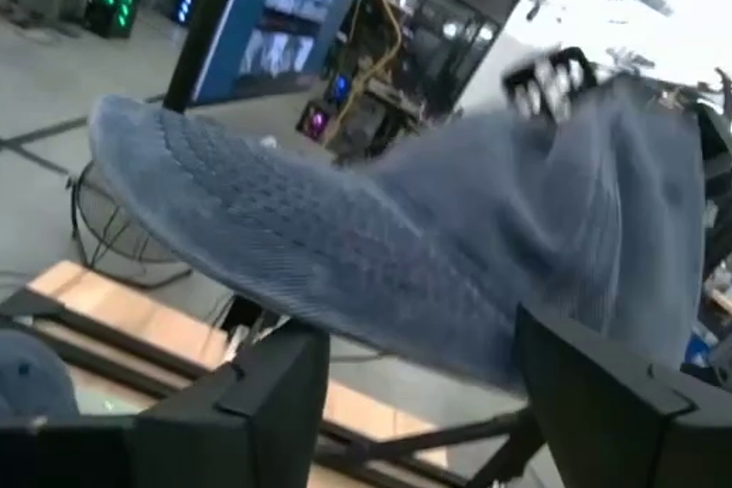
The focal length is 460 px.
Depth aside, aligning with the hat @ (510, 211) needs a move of 2.7 cm right and 1.9 cm up.
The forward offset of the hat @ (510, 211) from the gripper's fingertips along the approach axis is 2.6 cm.
